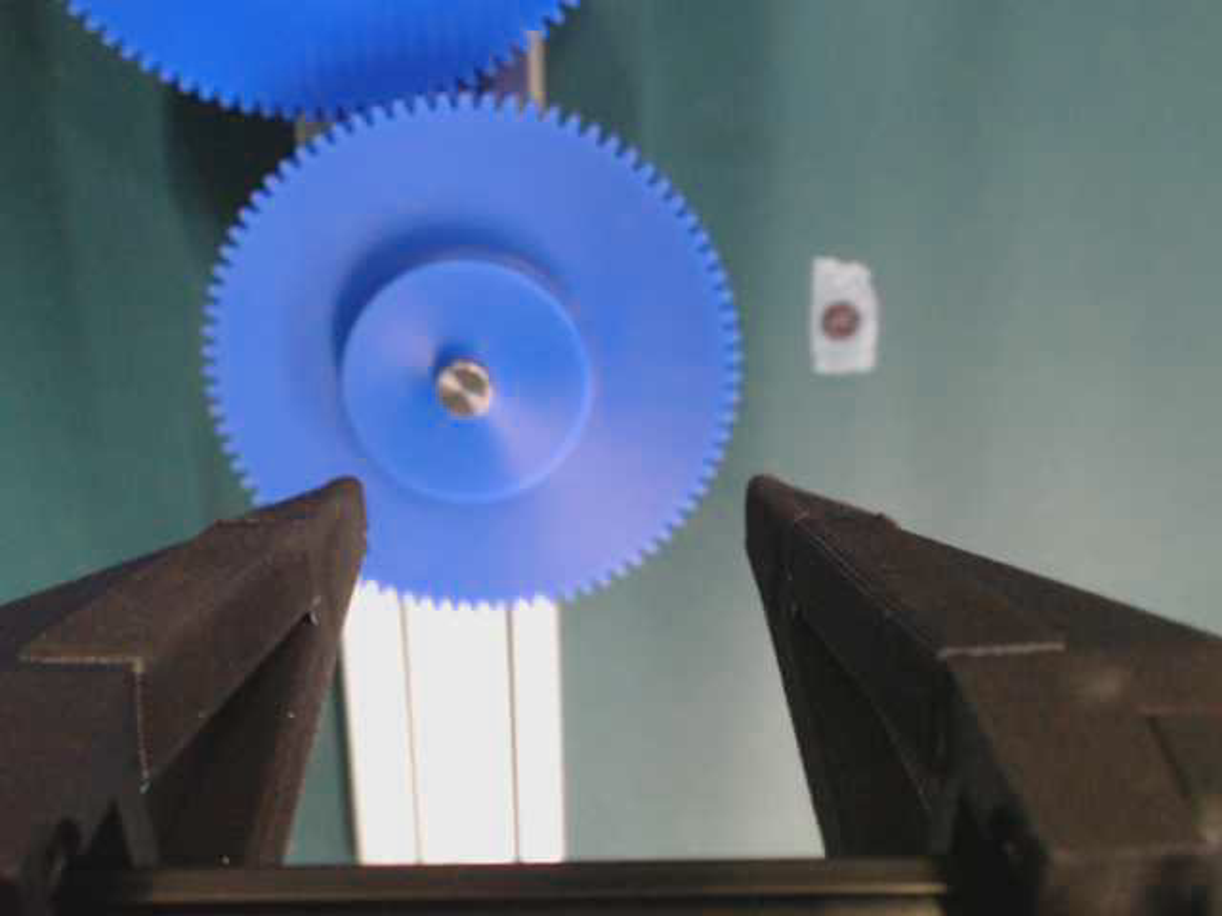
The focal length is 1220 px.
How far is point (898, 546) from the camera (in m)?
0.126
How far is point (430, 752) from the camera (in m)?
0.382
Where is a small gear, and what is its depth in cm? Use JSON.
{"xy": [472, 315], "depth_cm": 27.3}
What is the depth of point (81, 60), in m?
0.334
